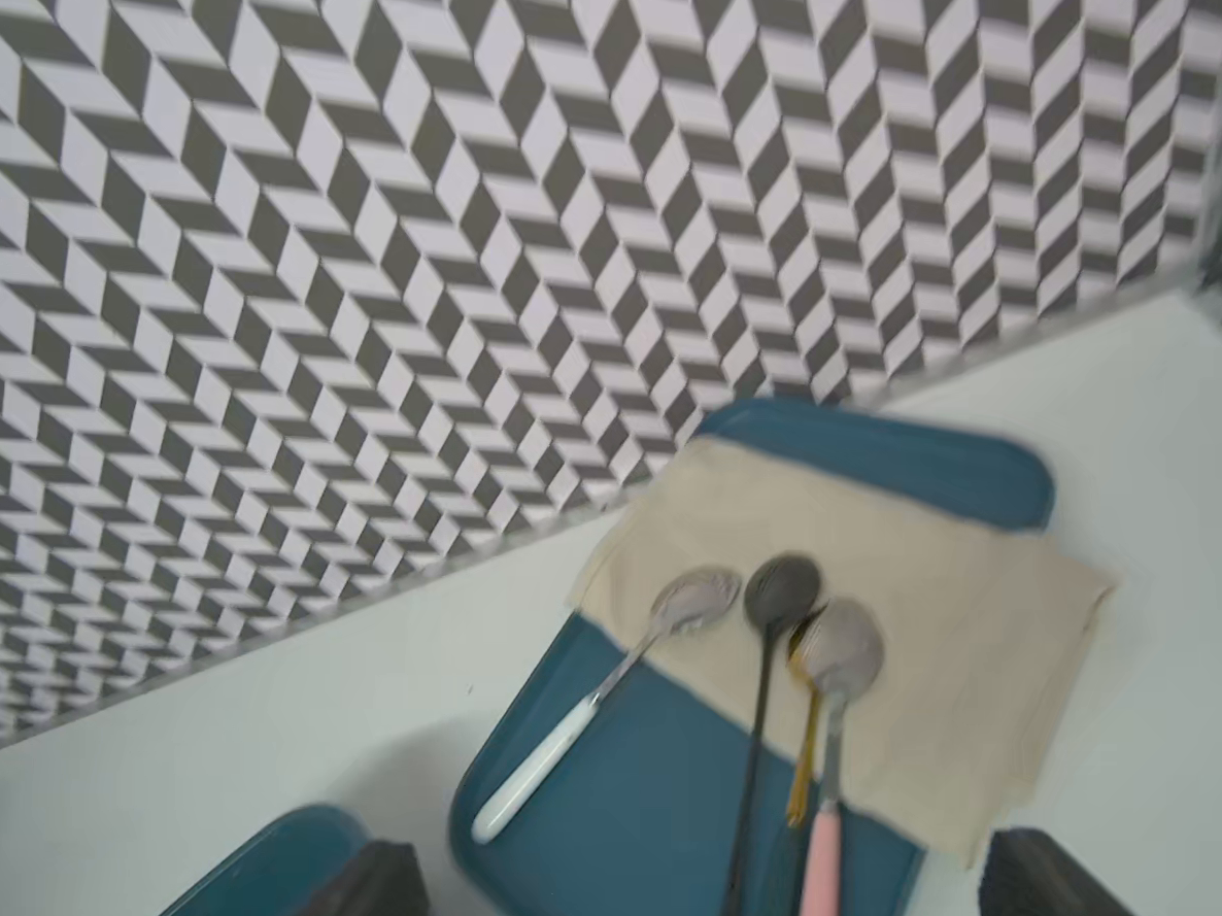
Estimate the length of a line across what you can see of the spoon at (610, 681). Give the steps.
True size ≈ 17.3 cm
Opposite edges: (483, 806), (726, 570)
Size in the image = √((726 − 483)² + (806 − 570)²) = 339 px
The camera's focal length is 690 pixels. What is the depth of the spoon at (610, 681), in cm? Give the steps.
Distance = focal length × true size ÷ size in the image = 690 × 17.3 ÷ 339 = 35.2 cm
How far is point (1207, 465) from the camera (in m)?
0.35
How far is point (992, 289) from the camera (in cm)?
43.1
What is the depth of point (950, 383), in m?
0.45
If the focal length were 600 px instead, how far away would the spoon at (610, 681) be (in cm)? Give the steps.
Distance = focal length × true size ÷ size in the image = 600 × 17.3 ÷ 339 = 30.6 cm
